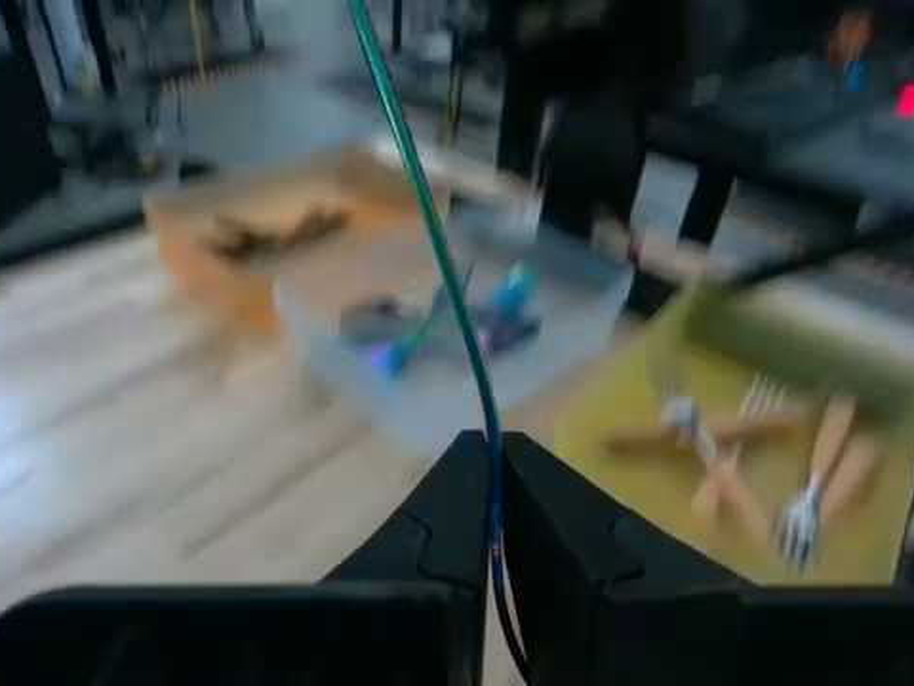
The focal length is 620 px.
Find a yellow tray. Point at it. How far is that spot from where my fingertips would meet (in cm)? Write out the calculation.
Where the fingertips would meet: at (495, 456), depth ≈ 11.0 cm
Yellow tray: at (730, 336), depth ≈ 52.6 cm
Ahead = object depth − fingertip depth = 52.6 − 11.0 = 41.6 cm
Right of the fingertips ≈ 24.0 cm
Down from the fingertips ≈ -3.0 cm
Total distance = √(ahead² + right² + down²) = √(41.6² + 24.0² + (-3.0)²) = 48.1 cm
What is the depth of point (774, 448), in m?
0.45
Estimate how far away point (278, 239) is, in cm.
65.4
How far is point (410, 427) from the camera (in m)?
0.42
